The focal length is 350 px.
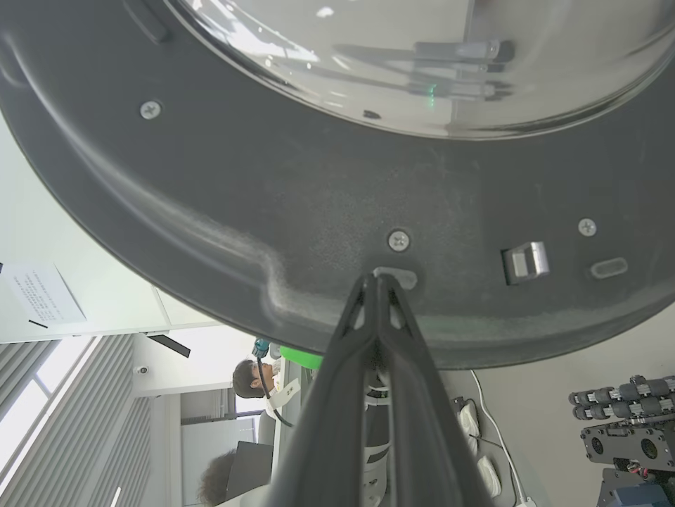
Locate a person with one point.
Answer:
(245, 377)

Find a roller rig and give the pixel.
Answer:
[652,422]

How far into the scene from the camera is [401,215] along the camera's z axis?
0.156 m

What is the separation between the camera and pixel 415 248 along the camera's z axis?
0.150m

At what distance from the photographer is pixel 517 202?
6.25 inches

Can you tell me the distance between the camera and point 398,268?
14.7 cm

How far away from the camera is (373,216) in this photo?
155 millimetres

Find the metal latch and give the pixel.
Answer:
[526,260]

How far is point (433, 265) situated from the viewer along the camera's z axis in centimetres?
14.7
